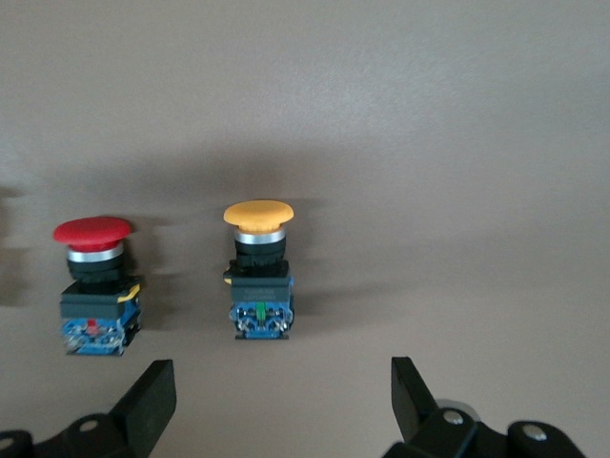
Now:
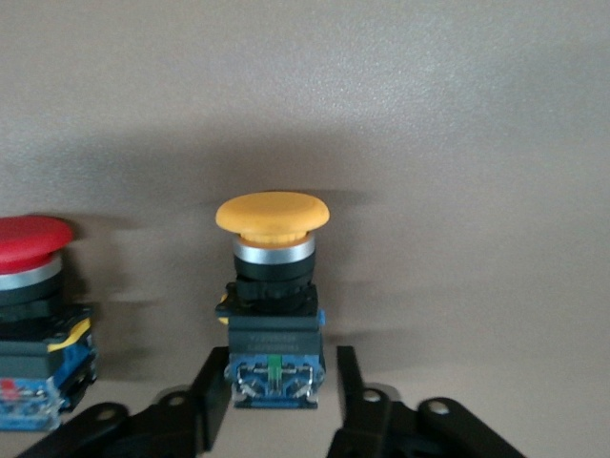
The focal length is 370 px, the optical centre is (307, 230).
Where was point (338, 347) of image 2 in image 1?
[304, 303]
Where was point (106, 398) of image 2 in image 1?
[146, 342]
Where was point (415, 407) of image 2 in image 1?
[360, 347]
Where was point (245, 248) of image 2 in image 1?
[241, 234]
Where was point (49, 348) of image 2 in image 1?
[118, 300]
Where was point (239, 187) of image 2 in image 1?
[237, 197]
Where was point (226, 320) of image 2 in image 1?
[229, 280]
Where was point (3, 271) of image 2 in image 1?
[89, 250]
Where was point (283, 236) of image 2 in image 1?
[265, 226]
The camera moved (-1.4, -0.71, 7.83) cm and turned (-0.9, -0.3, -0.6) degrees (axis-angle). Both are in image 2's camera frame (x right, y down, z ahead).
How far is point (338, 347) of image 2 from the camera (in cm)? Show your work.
Same point in image 1: (304, 303)
Lens distortion: small
Without the rotation = (304, 303) rotated by (0.9, 0.3, 0.6) degrees = (305, 297)
Shift in y = 297 - 347 = -50 px
Pixels from centre = 297 - 230 = 67 px
Depth = (focal length * move down - pixels from centre * move ahead) / shift = (370 * (-0.71) - 67 * 7.83) / (-50) = (-262.7 - 524.61) / (-50) = -787.31 / (-50) = 15.7 cm
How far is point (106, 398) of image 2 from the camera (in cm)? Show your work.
Same point in image 1: (146, 342)
Lens distortion: small
Without the rotation = (146, 342) rotated by (0.9, 0.3, 0.6) degrees = (148, 334)
Shift in y = 334 - 398 = -64 px
Pixels from centre = 334 - 230 = 104 px
Depth = (focal length * move down - pixels from centre * move ahead) / shift = (370 * (-0.71) - 104 * 7.83) / (-64) = (-262.7 - 814.32) / (-64) = -1077.02 / (-64) = 16.8 cm
